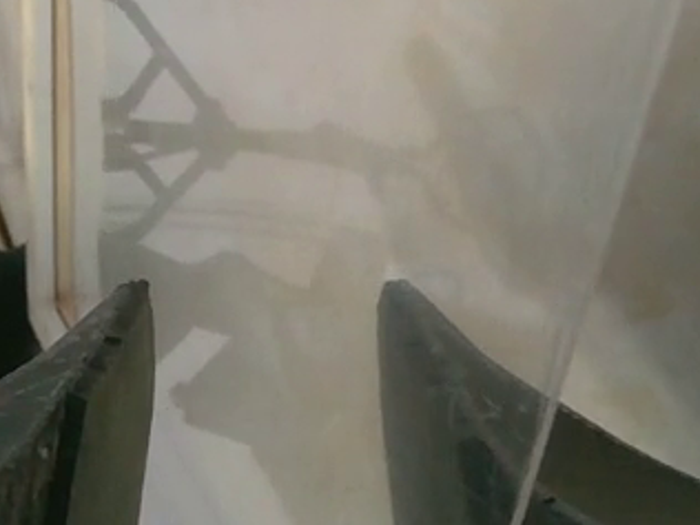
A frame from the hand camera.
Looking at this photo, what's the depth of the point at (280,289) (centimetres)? 24.0
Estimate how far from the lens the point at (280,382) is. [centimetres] 24.8
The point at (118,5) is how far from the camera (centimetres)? 31.3
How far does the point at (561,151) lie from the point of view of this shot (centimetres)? 14.7
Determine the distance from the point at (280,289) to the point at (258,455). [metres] 0.056
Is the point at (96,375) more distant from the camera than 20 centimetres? No
